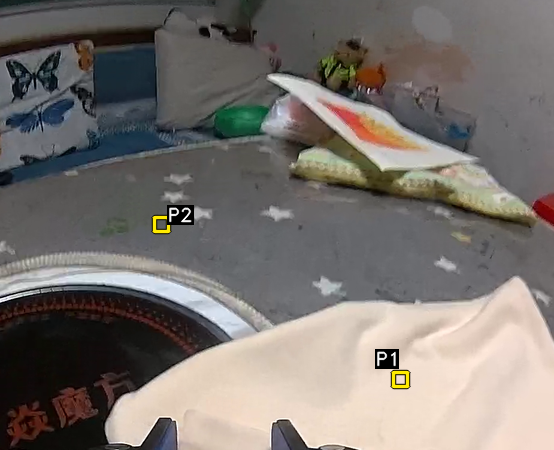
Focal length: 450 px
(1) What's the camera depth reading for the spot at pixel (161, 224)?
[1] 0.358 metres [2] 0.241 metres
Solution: 1
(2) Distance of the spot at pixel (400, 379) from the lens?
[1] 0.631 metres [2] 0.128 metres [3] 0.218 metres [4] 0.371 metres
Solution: 3
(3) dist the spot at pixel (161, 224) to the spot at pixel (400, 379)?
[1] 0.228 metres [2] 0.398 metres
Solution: 1
